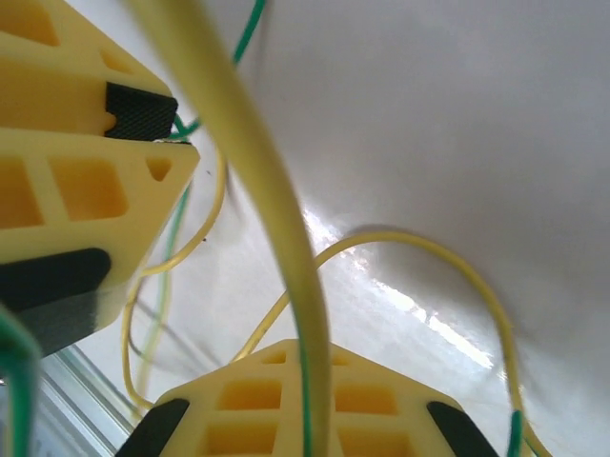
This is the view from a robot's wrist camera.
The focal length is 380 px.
Compared with the point at column 65, row 71, the point at column 364, row 299 is farther from the lens by 2.3 inches.
Between the point at column 437, row 275 and the point at column 21, row 123, the object deeper in the scene is the point at column 437, row 275.
The point at column 106, row 172 lies at roughly 2.4 inches from the camera.
From the lens, the point at column 283, row 318 is about 5.4 inches away.
The straight-line distance between the point at column 65, row 71 and the point at column 21, row 123 is 0.5 inches.
The scene depth at the point at column 256, row 22 is 4.5 inches.
